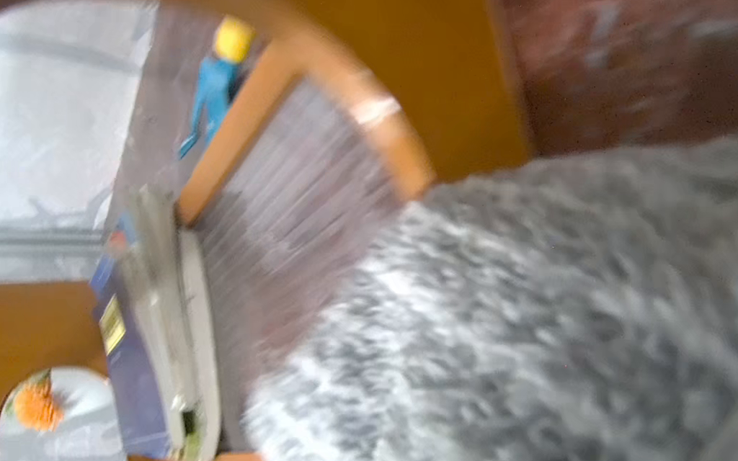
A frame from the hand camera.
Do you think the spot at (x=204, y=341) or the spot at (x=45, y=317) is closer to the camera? the spot at (x=204, y=341)
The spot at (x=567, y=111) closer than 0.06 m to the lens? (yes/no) no
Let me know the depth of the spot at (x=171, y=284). 0.329 m
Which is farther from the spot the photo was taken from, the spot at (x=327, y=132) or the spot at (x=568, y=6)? the spot at (x=327, y=132)
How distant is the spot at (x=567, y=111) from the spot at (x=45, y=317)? 0.499 m
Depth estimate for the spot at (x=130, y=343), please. 0.382 m
